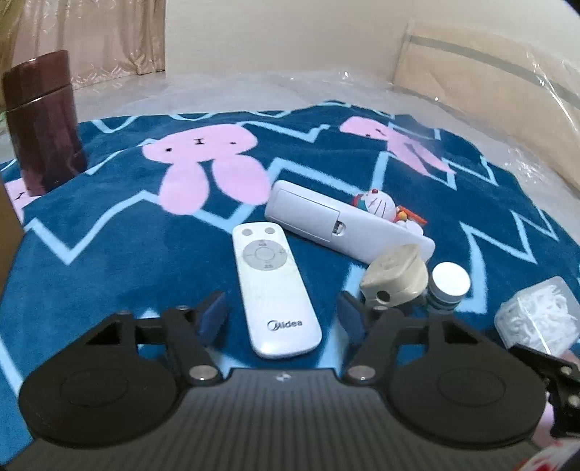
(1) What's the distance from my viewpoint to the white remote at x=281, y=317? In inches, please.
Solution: about 6 in
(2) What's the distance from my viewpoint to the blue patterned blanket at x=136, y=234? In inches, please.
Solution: about 8 in
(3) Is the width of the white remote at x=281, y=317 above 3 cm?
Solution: yep
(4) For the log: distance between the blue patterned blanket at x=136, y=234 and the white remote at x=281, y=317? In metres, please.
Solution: about 0.14 m
